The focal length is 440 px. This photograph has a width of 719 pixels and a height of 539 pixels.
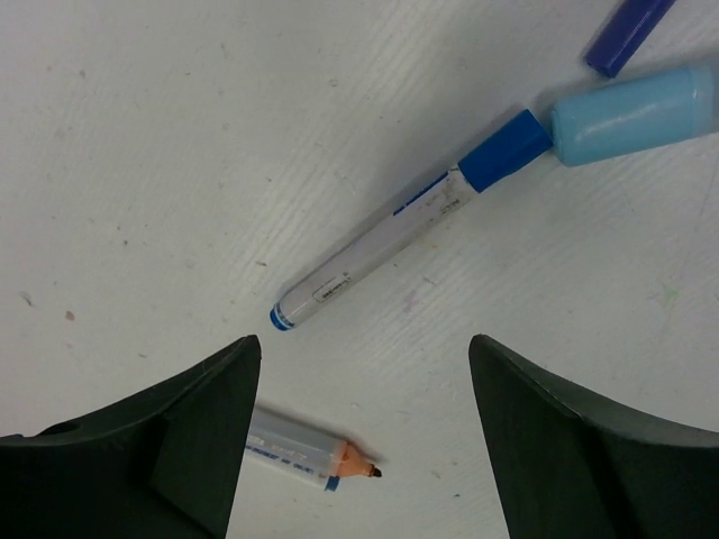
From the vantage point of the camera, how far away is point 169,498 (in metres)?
0.09

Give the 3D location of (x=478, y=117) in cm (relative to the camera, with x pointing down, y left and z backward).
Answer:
(-6.1, -4.2, -16.9)

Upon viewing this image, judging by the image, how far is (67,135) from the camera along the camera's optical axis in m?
0.21

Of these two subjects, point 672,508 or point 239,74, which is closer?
point 672,508

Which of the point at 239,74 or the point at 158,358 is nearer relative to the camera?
the point at 239,74

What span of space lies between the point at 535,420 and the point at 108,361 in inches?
10.25

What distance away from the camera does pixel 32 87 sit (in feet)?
0.65

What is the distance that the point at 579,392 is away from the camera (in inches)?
3.79

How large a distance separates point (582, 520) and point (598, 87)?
14.4cm

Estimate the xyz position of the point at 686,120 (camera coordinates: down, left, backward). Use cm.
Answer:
(-5.1, -10.5, -14.4)

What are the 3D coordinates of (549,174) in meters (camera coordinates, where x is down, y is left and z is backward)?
(-0.040, -0.071, -0.173)

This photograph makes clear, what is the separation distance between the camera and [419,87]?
6.63 inches

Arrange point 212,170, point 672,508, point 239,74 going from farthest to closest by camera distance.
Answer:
point 212,170 → point 239,74 → point 672,508

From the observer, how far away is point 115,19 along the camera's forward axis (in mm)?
179

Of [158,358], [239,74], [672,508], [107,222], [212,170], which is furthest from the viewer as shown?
[158,358]

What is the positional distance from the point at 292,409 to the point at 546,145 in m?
0.19

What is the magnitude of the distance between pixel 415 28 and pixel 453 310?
11.9cm

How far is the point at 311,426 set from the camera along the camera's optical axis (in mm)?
257

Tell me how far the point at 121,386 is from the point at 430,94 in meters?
0.25

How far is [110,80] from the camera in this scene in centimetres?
19.1

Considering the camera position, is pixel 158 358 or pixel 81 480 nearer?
pixel 81 480

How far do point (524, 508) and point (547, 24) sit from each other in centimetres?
15.3

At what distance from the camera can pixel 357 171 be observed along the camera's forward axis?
0.19 meters
